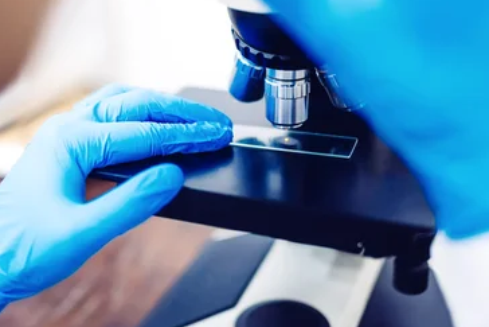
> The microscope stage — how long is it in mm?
143
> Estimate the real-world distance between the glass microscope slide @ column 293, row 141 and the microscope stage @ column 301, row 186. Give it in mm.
47
